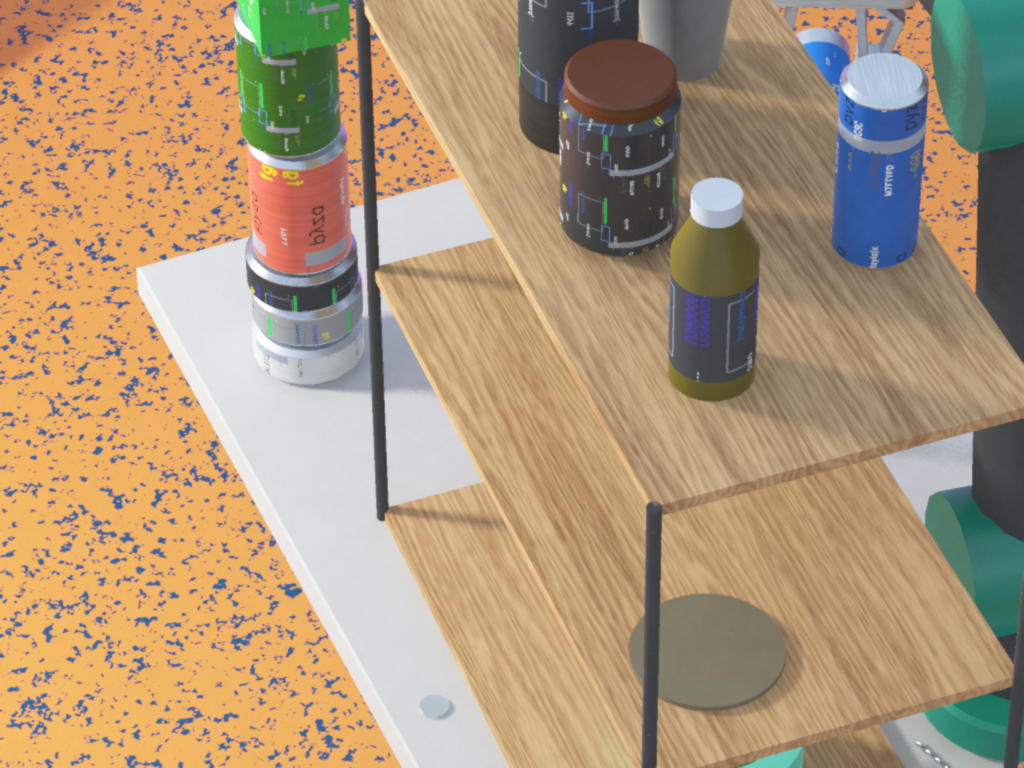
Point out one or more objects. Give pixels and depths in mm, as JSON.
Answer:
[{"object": "coin", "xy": [434, 706], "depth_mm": 3016}, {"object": "jar", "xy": [619, 148], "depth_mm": 2575}]

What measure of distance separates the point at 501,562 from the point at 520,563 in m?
0.014

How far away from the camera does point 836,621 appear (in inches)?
107.71

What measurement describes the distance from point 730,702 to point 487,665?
0.389 meters

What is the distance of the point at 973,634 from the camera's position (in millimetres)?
2726

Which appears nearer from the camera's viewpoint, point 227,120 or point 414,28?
point 414,28

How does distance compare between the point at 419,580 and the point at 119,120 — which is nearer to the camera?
the point at 419,580

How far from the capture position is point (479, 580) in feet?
10.166

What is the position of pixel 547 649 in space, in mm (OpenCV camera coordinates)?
(25, 190, 3047)

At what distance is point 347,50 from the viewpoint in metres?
4.969

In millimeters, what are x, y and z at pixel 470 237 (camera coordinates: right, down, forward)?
(-33, -117, 3395)

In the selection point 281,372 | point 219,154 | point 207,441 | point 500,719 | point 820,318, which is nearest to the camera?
point 820,318

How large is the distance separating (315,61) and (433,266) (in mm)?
190

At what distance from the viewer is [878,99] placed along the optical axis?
8.331ft

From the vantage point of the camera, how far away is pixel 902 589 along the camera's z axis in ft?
9.044

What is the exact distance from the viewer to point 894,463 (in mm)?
3199

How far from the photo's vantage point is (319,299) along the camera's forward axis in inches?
126.47

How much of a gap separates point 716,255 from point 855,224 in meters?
0.162
